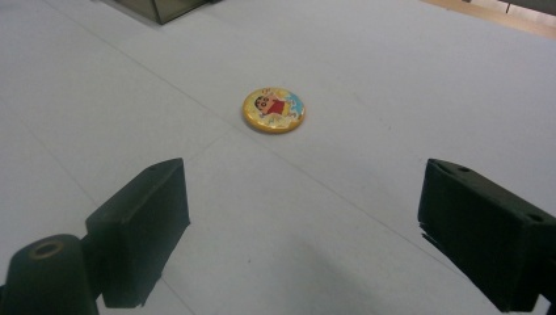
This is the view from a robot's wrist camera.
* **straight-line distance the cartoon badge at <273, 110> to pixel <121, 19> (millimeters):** 212
